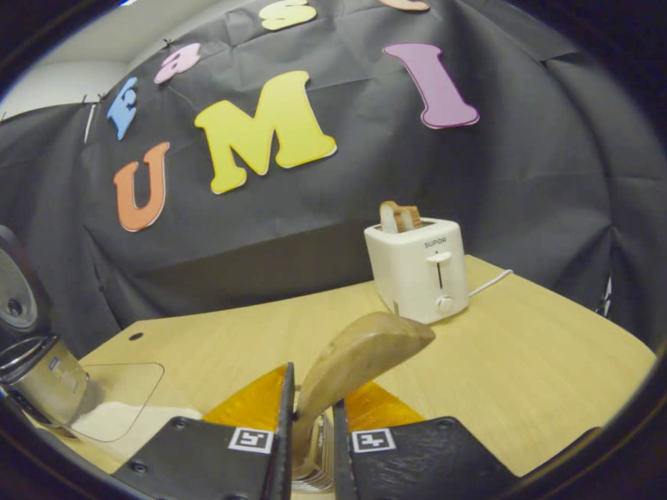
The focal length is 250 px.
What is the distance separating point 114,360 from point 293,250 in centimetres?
62.8

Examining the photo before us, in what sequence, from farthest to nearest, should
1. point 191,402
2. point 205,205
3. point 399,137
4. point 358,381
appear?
1. point 205,205
2. point 399,137
3. point 191,402
4. point 358,381

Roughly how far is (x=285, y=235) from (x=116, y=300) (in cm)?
85.6

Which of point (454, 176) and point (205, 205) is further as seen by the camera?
point (205, 205)

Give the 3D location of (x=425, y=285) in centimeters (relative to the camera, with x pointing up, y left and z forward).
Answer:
(-5.9, -14.8, 37.9)

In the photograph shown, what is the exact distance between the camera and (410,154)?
53.1 centimetres

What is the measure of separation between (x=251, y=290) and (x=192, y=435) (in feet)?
2.15

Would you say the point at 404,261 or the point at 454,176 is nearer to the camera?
the point at 404,261

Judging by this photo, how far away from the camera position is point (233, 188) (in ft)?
1.99

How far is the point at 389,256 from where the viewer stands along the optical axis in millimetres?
404

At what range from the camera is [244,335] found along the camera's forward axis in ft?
1.63

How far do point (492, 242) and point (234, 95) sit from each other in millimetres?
846

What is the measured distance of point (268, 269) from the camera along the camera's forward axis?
651 millimetres

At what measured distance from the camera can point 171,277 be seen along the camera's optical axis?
27.22 inches

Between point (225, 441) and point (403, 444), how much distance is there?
2.40 inches

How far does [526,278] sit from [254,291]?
2.647 feet

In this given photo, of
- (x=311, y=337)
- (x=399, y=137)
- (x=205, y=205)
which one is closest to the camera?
(x=311, y=337)

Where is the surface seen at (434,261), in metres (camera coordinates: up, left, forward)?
(-0.016, -0.155, 0.367)

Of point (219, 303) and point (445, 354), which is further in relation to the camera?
point (219, 303)

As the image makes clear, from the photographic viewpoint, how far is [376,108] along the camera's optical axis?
50.4 cm

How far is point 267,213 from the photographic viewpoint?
0.61m

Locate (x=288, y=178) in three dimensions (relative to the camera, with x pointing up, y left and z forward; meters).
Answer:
(0.199, 0.105, 0.581)

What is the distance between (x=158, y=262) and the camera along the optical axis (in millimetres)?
680
